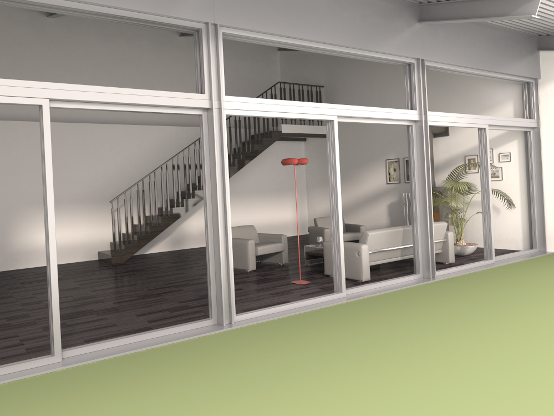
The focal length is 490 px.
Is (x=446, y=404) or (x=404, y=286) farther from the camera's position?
(x=404, y=286)

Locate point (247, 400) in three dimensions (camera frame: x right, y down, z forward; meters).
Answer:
(-0.19, 1.26, 3.28)

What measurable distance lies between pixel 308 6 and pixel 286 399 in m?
4.27

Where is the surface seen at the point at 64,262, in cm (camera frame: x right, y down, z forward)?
(-452, 116, 1049)

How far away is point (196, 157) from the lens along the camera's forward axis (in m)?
11.1

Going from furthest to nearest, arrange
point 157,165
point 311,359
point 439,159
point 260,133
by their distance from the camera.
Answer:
point 260,133, point 157,165, point 439,159, point 311,359

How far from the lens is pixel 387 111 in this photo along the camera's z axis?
253 inches

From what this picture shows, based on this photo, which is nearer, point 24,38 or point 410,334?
point 410,334

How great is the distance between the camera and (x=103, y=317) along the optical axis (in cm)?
568

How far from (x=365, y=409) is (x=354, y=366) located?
2.32ft

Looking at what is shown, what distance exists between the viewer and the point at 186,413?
3133 mm

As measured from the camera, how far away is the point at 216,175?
4.93 metres

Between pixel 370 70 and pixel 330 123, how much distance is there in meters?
6.56

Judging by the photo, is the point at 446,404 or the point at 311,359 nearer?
the point at 446,404

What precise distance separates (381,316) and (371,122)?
2564 mm

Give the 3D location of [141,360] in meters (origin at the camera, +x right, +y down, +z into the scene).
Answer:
(-1.13, 1.27, 4.17)

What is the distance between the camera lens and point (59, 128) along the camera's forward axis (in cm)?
1039

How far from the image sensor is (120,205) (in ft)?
36.6

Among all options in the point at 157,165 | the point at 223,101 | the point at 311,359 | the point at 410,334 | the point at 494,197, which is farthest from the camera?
the point at 157,165

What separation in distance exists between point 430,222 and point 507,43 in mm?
3512

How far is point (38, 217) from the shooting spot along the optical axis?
10.2 meters

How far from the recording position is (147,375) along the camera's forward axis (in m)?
3.82

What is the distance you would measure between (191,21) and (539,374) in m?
4.24
